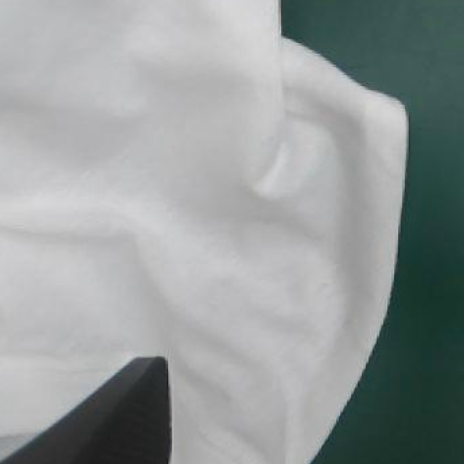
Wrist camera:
Is the cloth near (128,172) inside 21 cm of the manipulator's finger tips? (Y/N)
Y
